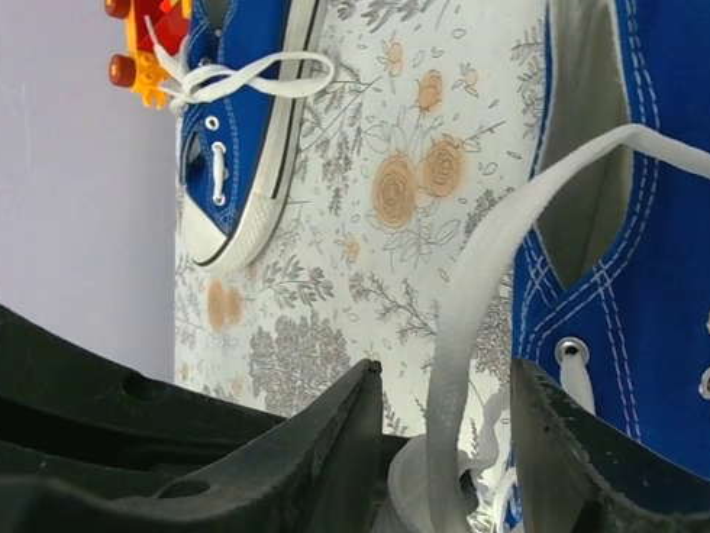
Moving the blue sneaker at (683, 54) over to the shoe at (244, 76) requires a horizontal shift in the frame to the left.
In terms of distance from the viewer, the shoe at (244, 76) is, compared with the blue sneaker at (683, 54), farther.
